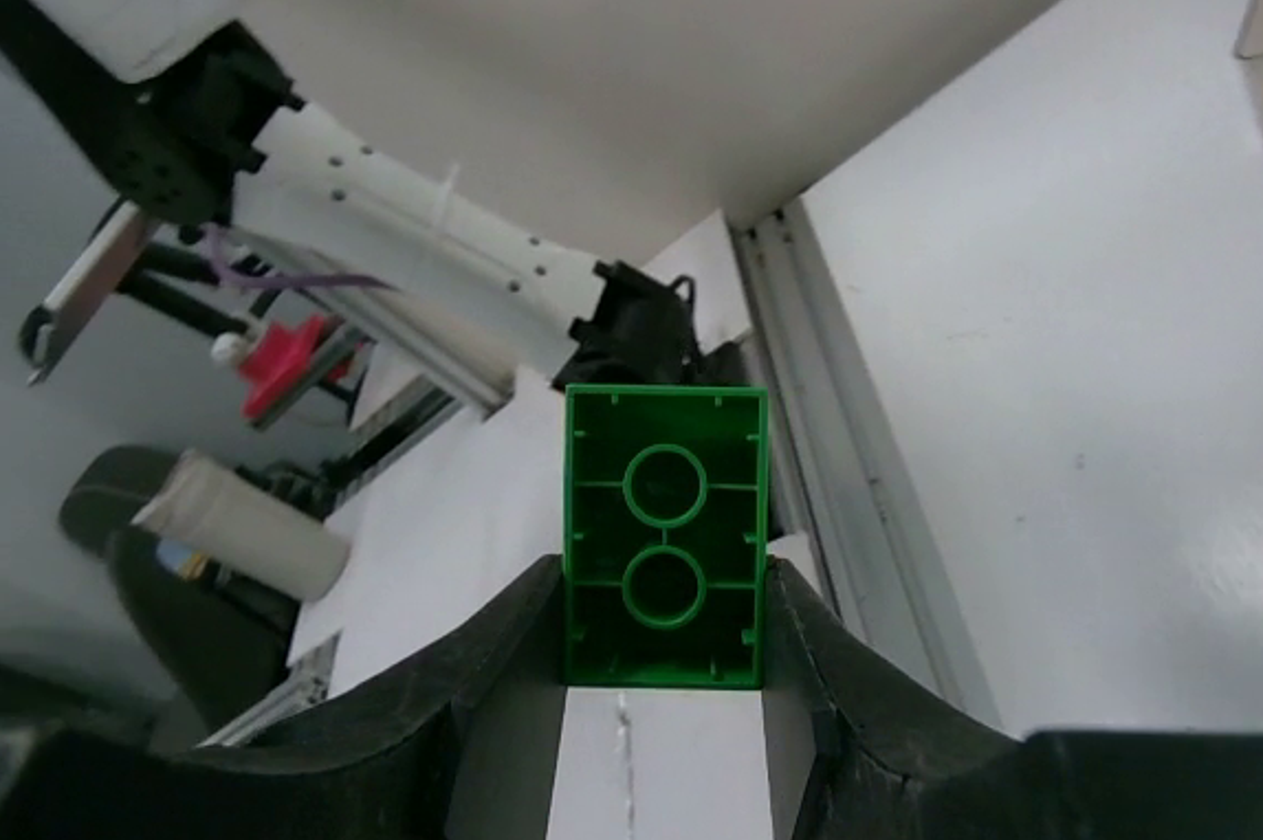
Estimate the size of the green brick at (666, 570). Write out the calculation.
Real span ≈ 4.7 cm
Edges: (666, 388), (666, 687)
Span in pixels = 687 - 388 = 299 px
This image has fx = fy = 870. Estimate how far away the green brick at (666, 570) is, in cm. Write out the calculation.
Depth = focal length × real span / span in pixels = 870 × 4.7 / 299 = 13.7 cm
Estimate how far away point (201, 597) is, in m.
1.91
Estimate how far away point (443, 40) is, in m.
0.67
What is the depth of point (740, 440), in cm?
13.8
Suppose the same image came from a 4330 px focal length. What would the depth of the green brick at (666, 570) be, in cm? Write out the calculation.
Depth = focal length × real span / span in pixels = 4330 × 4.7 / 299 = 68.1 cm
